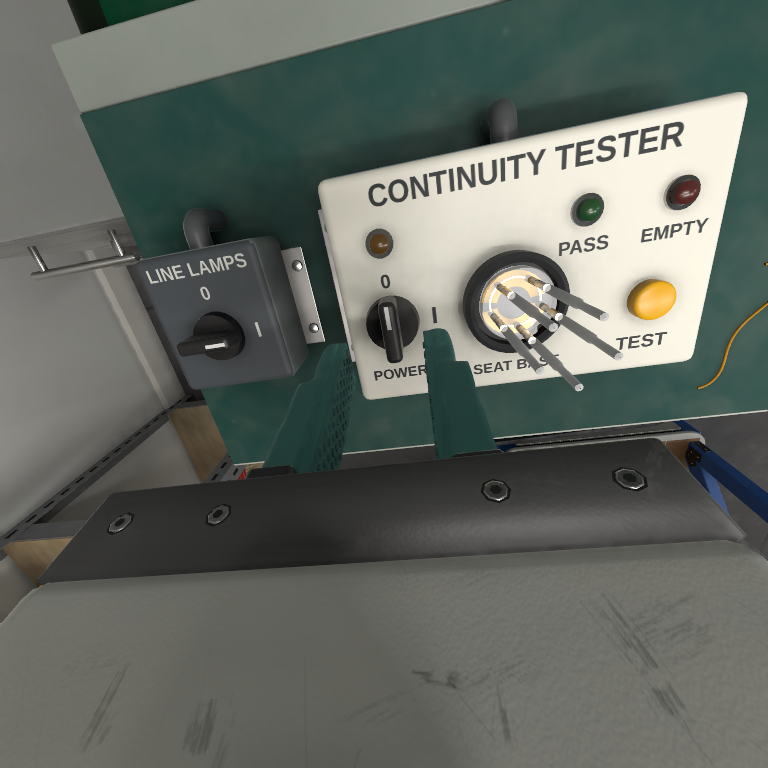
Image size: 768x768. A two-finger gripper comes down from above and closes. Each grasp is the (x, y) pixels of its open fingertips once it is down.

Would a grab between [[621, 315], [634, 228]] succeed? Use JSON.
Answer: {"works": false, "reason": "slips"}

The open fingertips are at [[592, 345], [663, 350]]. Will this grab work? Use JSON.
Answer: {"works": false, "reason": "misses"}

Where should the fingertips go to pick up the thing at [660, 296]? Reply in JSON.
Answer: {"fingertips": [[624, 335], [673, 258]]}

